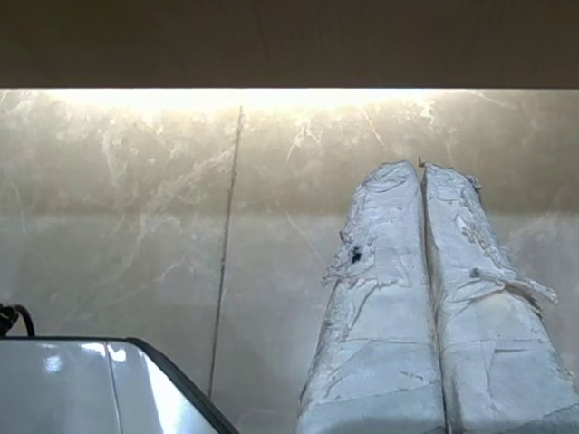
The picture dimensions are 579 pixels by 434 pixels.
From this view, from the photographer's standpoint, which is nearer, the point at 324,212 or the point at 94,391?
the point at 94,391

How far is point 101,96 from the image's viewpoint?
92.7cm

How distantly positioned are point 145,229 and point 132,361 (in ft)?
1.074

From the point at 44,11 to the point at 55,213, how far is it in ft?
1.194

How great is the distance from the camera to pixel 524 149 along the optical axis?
31.18 inches

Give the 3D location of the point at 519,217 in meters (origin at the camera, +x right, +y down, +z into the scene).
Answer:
(0.313, 0.000, 0.752)

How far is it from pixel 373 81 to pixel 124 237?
0.416 meters

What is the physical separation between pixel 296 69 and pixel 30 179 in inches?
18.66

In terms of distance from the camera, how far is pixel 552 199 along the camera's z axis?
75.2cm

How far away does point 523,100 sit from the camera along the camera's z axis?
0.824 metres

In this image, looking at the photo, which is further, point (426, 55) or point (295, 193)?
point (295, 193)

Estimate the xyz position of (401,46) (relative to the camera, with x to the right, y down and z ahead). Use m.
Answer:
(0.112, -0.169, 0.563)

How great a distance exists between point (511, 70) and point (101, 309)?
1.930 feet

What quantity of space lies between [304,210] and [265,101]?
0.632 feet

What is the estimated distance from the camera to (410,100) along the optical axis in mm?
855

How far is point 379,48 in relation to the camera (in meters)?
0.569

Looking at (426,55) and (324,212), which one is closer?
(426,55)

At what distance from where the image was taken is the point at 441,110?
843 mm

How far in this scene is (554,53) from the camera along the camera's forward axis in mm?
551

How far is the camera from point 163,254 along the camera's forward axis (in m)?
0.814

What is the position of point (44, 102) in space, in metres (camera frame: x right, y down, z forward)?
(-0.366, -0.174, 0.935)
